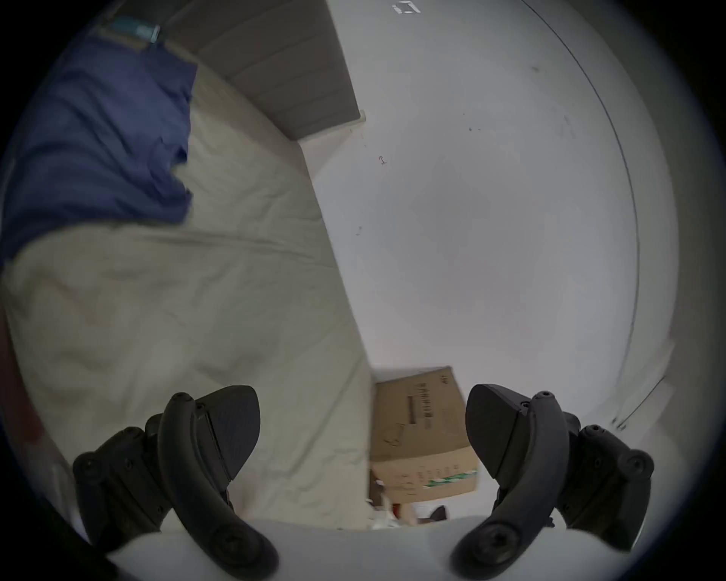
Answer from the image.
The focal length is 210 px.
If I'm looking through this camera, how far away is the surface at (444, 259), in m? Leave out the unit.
1.074

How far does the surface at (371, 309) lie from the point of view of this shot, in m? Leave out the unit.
1.200

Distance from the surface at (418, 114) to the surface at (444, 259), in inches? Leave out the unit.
32.3

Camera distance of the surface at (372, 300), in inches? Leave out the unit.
46.6

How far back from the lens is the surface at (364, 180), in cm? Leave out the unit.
102.0

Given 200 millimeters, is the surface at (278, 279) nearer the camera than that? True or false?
false

